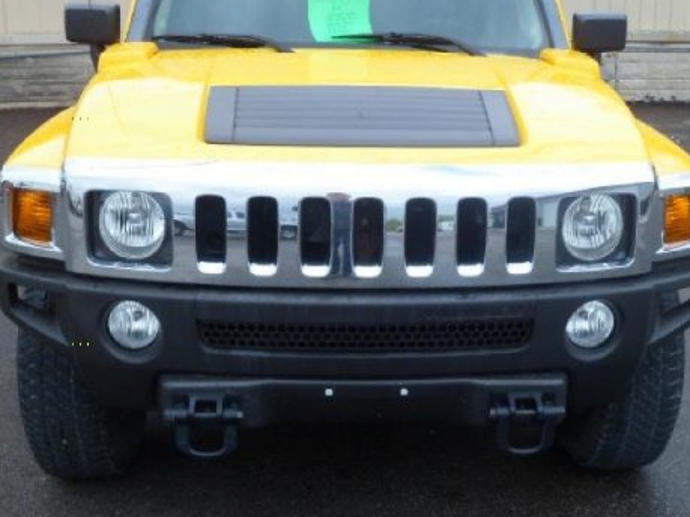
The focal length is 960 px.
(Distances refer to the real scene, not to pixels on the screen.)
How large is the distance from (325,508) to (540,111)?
143 centimetres

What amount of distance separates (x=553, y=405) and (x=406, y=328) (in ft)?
1.54

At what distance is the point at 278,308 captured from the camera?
243 cm

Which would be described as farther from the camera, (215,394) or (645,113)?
(645,113)

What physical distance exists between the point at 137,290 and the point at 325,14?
5.45 feet

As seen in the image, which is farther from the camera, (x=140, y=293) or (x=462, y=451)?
(x=462, y=451)

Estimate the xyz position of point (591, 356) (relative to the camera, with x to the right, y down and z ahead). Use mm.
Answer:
(660, 264, 2554)

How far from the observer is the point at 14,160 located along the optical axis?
2760 millimetres

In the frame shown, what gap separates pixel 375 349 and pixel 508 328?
36 centimetres

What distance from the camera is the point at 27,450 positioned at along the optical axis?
11.6 feet

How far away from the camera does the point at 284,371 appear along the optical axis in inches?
98.9

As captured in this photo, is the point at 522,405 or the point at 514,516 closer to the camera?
the point at 522,405

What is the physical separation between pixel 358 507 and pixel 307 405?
2.35 feet

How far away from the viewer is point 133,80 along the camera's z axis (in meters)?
3.09

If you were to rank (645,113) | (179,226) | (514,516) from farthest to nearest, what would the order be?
(645,113)
(514,516)
(179,226)

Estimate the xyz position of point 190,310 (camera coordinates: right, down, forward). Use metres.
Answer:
(-0.39, 0.13, 2.45)

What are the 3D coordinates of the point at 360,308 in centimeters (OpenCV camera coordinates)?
(4, 13, 243)

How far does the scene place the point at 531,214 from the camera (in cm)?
246

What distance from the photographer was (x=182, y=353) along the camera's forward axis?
98.8 inches

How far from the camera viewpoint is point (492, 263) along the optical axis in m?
2.46

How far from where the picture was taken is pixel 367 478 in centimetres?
331

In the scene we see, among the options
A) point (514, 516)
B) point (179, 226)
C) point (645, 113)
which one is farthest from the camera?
point (645, 113)

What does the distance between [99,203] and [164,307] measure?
1.04ft
